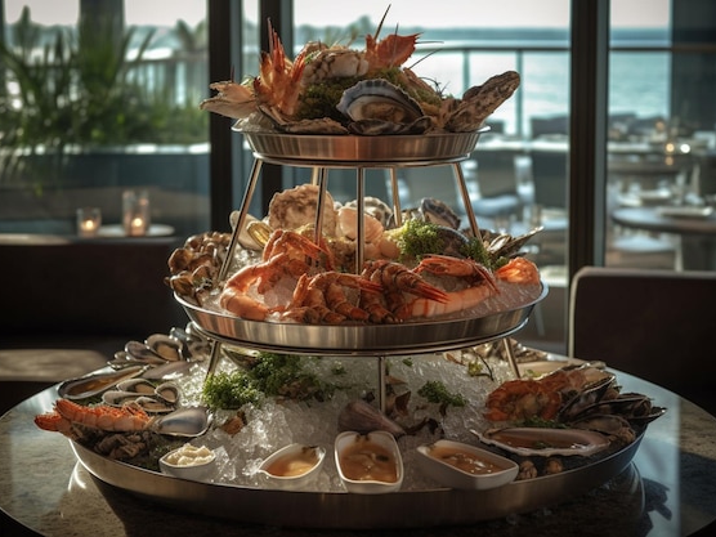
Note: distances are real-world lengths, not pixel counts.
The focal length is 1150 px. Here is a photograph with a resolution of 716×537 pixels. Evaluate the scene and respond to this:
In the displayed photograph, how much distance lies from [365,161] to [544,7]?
2710 millimetres

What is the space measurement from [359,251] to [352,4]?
2800mm

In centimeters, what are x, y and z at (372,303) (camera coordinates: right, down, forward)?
(3, 7, 225)

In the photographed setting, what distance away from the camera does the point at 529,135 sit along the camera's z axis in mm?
4868

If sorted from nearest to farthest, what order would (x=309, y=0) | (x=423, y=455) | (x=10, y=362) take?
(x=423, y=455)
(x=10, y=362)
(x=309, y=0)

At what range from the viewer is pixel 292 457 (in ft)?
7.43

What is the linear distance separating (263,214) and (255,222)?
2357mm

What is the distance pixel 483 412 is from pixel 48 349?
229cm

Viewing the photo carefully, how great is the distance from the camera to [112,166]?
528 cm

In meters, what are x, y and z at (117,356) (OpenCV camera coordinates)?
(-0.63, 0.23, 3.02)

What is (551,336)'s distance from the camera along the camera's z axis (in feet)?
16.2

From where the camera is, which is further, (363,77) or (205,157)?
(205,157)

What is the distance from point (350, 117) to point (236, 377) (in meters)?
0.68

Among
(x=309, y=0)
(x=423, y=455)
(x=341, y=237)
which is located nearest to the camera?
(x=423, y=455)

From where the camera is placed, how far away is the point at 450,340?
7.46 ft

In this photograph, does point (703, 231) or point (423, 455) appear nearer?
point (423, 455)

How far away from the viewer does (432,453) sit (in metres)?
2.25

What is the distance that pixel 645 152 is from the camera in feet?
15.6

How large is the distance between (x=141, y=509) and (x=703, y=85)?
3234 millimetres

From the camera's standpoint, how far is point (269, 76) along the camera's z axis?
94.5 inches

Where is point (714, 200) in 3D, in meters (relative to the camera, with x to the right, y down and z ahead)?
(1.47, -0.28, 4.73)

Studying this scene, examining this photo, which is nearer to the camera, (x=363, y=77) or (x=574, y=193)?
(x=363, y=77)

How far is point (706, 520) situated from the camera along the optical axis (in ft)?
7.24
